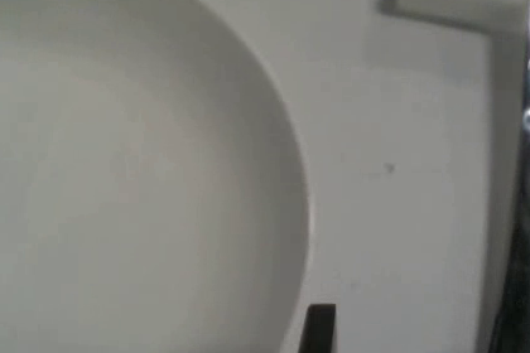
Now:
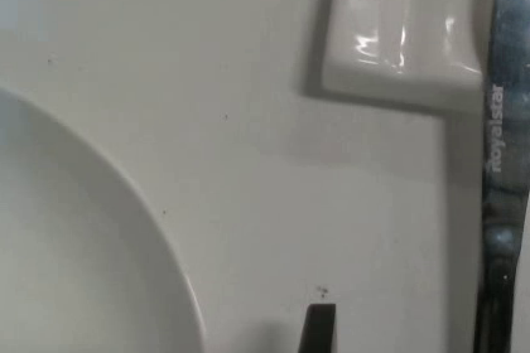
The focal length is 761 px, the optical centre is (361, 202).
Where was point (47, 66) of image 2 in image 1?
out of view
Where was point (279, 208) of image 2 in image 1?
[359, 98]
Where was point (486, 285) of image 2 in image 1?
[525, 164]
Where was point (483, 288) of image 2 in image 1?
[522, 166]
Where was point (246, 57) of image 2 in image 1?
out of view
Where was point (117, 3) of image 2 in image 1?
out of view
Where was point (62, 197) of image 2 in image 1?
[196, 70]
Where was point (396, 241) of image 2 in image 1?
[452, 129]
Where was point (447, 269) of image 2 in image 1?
[492, 153]
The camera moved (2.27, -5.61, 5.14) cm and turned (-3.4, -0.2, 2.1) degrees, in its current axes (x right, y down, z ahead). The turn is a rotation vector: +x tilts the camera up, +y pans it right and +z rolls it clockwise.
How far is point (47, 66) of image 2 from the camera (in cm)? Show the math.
In image 1: out of view, so can't triangulate
Depth by eye: about 22.3 cm
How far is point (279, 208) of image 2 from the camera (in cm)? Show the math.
In image 1: (359, 98)
Lens distortion: small
Corrected for the turn = (359, 98) rotated by (3.4, 0.2, -2.1) degrees = (357, 52)
Parallax in y = 52 - 208 = -156 px
Pixels from centre = 52 - 202 = -150 px
Depth = (focal length * move down - pixels from centre * move ahead) / parallax = (761 * (-5.61) - (-150) * 5.14) / (-156) = (-4269.21 - (-771)) / (-156) = -3498.21 / (-156) = 22.4 cm
